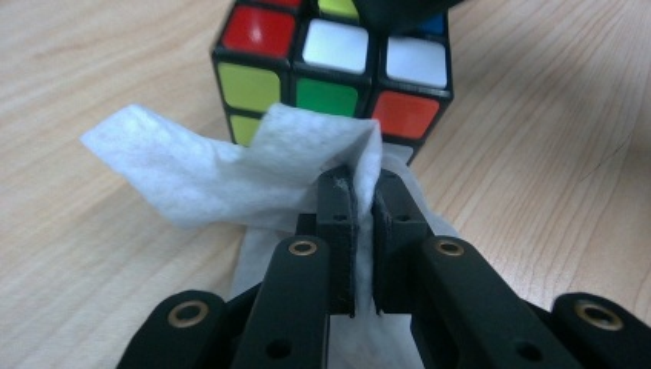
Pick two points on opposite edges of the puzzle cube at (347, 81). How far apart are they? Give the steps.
True span ≈ 5.7 cm
Edges: (217, 81), (452, 81)
Apparent span = 452 − 217 = 235 px
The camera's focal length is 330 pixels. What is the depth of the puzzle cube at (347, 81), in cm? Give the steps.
Distance from the camera = focal length × true span ÷ apparent span = 330 × 5.7 ÷ 235 = 8.0 cm
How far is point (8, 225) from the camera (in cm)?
10.6
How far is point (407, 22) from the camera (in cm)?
7.9
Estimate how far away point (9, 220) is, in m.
0.106
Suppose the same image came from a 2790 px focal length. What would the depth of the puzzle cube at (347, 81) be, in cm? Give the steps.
Distance from the camera = focal length × true span ÷ apparent span = 2790 × 5.7 ÷ 235 = 67.7 cm
